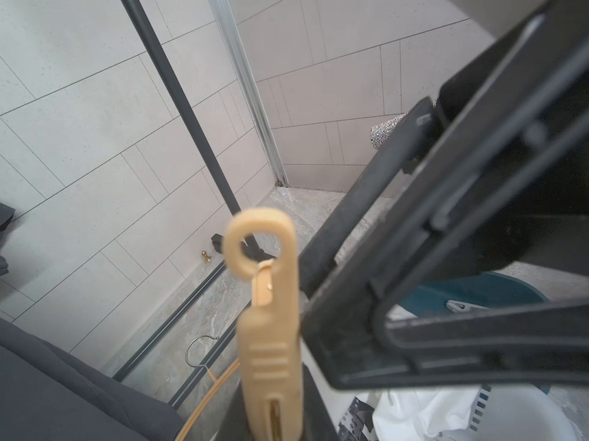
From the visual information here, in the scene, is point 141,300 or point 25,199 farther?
point 141,300

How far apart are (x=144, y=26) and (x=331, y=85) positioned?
407 millimetres

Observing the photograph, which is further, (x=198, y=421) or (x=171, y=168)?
(x=171, y=168)

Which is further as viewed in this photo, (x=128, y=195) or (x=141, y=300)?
(x=141, y=300)

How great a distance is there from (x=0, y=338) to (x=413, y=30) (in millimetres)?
754

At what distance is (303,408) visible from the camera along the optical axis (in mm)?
67

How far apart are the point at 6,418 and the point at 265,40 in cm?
77.2

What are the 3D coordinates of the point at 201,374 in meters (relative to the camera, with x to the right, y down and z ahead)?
(-0.164, 0.252, 0.410)

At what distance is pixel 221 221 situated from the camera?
0.730 meters

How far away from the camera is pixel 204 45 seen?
2.020ft

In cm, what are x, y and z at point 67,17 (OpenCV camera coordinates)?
(-39.7, -33.3, 41.9)

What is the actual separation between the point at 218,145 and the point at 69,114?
32.1 centimetres

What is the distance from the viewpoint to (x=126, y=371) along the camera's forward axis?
1.526 ft

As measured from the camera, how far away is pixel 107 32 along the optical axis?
0.464 meters

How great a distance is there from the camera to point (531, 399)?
22.2cm

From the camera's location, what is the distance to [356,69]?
22.11 inches

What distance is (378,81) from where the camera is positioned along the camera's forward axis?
0.554 m

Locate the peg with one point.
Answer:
(269, 344)
